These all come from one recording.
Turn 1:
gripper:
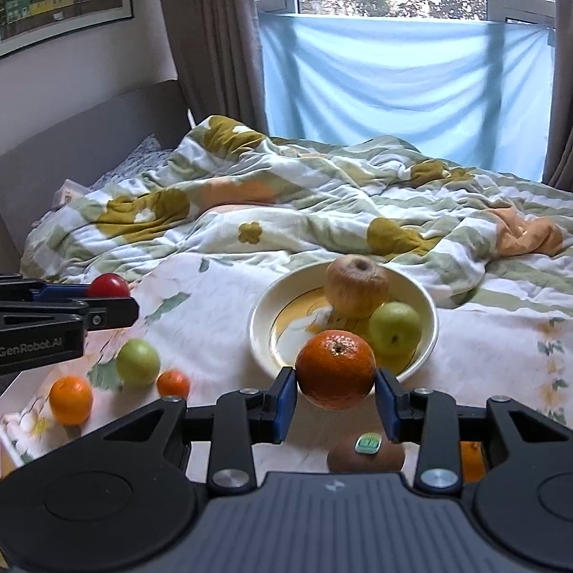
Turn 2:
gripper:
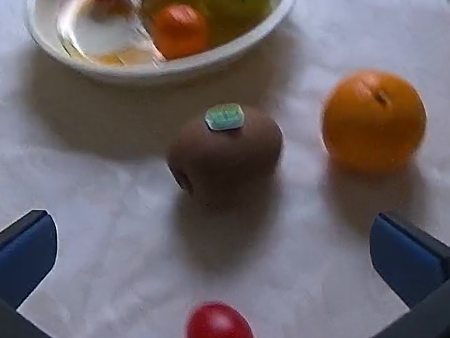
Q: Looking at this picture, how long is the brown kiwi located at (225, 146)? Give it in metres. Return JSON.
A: {"value_m": 0.059}
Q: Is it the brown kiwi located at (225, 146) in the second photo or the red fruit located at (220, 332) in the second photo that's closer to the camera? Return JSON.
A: {"value": "red fruit"}
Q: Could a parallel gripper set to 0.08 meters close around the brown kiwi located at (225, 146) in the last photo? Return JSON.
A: {"value": true}
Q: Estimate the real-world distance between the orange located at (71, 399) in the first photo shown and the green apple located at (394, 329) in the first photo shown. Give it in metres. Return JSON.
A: {"value_m": 0.340}
